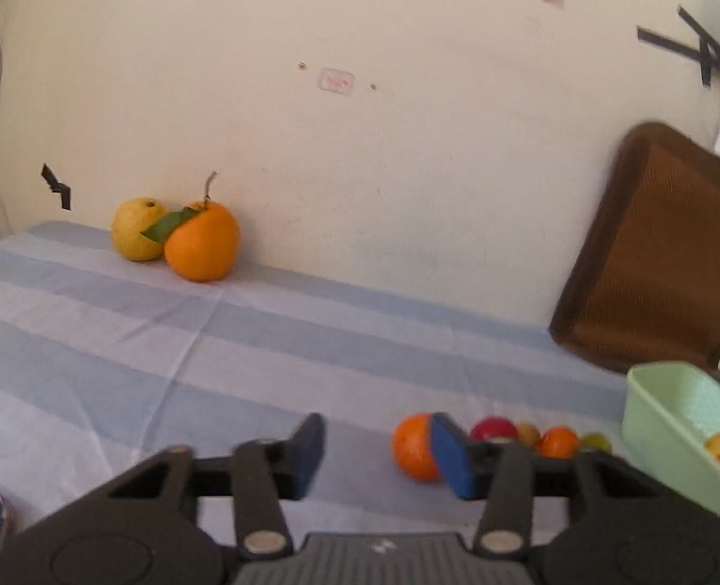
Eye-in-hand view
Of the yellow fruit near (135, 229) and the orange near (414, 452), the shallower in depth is the orange.
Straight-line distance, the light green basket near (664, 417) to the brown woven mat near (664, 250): 29.9 cm.
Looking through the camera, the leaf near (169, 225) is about 35.5 cm away.
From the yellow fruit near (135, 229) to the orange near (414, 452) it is 33.8 cm.
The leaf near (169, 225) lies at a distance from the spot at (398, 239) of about 24.8 cm.
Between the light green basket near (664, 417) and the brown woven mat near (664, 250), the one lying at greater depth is the brown woven mat.
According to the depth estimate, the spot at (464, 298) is 47.8 cm from the camera.
